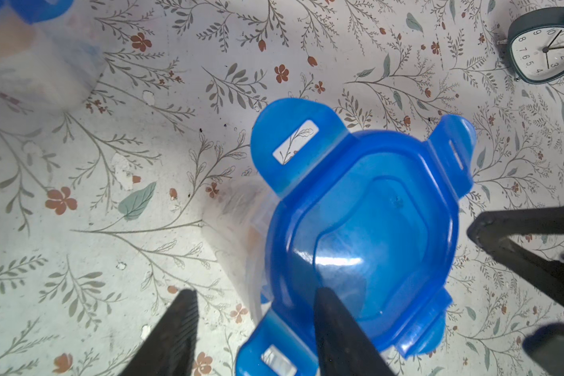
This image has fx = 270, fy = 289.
**Question:** to reach the lid at 364,230 do the jaws go right? Answer yes or no.
**Answer:** Yes.

**Question:** In the end effector frame, what up/down move lines me up with the lid at 364,230? A rough figure will do.
**Answer:** Up: 18 mm.

**Question:** I need the approach-axis distance from the fingertips to the lid at 364,230. A rough figure will do.
**Answer:** 15 mm.

